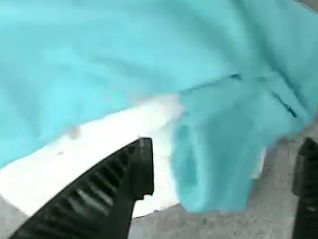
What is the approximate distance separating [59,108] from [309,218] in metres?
0.196

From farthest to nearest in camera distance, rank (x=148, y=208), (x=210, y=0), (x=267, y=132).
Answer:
(x=148, y=208)
(x=267, y=132)
(x=210, y=0)

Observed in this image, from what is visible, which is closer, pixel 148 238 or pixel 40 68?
pixel 40 68

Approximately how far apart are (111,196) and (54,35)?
168 millimetres

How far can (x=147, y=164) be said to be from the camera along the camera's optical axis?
0.123 metres

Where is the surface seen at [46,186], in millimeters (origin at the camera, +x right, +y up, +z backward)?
(-78, -46, -275)

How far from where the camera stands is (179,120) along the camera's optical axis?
25.0 cm

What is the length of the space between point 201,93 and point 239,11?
2.14 inches

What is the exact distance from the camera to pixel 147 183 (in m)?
0.125

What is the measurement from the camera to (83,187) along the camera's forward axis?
106 mm

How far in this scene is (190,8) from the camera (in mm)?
226

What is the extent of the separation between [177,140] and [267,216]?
8.9 centimetres

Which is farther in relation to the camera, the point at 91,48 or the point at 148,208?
the point at 148,208

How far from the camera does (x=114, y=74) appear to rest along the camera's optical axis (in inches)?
9.63

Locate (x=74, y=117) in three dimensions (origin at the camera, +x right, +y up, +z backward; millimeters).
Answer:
(-55, 1, -255)

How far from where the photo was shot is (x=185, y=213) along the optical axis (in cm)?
27.9

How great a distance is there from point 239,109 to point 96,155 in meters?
0.101

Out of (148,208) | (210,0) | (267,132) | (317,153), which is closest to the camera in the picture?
(317,153)

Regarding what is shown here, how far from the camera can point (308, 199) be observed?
98 mm

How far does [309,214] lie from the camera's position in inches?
3.65

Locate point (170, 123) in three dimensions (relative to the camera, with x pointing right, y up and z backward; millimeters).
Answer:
(8, -2, -255)

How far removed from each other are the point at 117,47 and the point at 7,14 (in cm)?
7.2

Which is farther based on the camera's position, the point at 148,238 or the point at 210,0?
the point at 148,238
